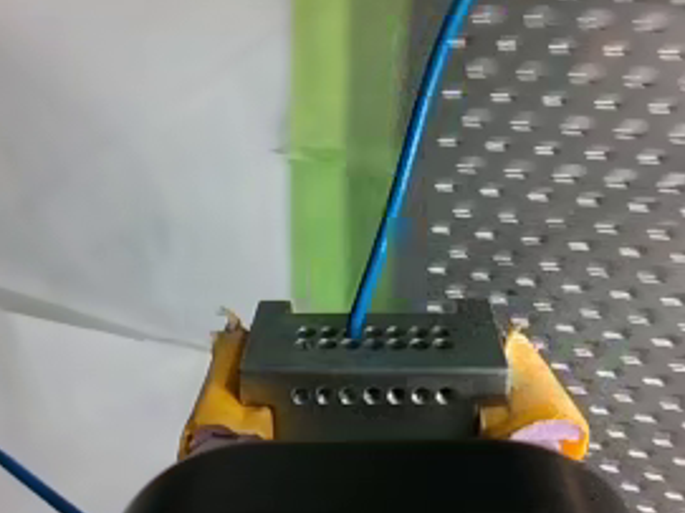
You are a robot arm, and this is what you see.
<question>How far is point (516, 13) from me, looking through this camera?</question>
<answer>29.1 cm</answer>
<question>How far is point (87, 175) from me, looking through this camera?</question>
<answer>38.8 cm</answer>
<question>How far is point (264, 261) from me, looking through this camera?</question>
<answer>37.3 cm</answer>
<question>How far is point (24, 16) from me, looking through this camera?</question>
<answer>36.2 cm</answer>
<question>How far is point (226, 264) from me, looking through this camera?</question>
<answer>38.1 cm</answer>
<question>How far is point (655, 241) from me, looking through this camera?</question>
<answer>30.9 cm</answer>
